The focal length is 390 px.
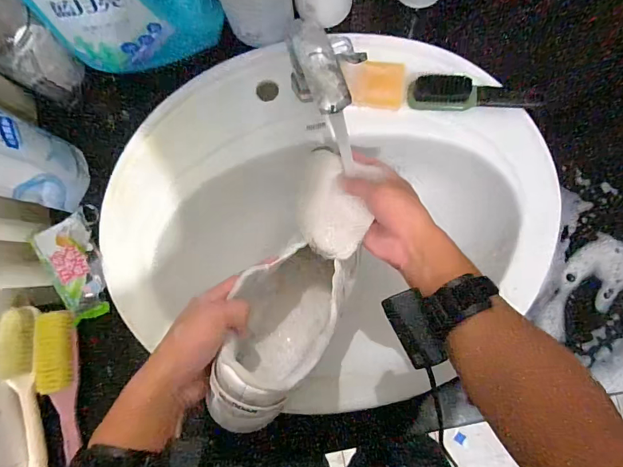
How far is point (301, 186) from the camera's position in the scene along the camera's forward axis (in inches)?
17.81

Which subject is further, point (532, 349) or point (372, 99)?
point (372, 99)

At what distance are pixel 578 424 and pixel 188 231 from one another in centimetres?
44.5

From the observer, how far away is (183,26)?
0.47 meters

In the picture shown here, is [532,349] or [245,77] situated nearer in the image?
[532,349]

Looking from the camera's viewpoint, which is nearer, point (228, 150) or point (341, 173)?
point (341, 173)

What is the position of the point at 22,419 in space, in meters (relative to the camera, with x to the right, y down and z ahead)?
(-0.324, 0.211, 0.459)

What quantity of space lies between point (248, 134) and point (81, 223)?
0.22 meters

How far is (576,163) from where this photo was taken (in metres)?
0.47

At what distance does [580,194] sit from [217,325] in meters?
0.46

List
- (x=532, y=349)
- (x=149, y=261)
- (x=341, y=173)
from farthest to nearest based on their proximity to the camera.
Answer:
(x=149, y=261) > (x=341, y=173) > (x=532, y=349)

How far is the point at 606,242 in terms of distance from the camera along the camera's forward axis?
46.3 centimetres

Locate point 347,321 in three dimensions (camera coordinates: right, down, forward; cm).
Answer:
(5.1, 12.2, 52.8)

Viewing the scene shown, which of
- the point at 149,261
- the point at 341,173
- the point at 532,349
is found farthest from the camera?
the point at 149,261

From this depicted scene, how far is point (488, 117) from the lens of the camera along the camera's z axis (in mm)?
470

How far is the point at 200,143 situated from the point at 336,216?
0.645 ft

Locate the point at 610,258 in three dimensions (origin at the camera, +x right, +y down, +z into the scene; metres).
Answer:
(0.375, 0.031, 0.460)

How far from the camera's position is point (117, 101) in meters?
0.54

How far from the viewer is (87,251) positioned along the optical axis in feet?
1.57

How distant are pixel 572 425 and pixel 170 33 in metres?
0.55

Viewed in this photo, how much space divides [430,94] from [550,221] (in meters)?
0.22

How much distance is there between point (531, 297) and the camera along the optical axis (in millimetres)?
447

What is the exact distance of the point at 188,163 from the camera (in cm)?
49.6
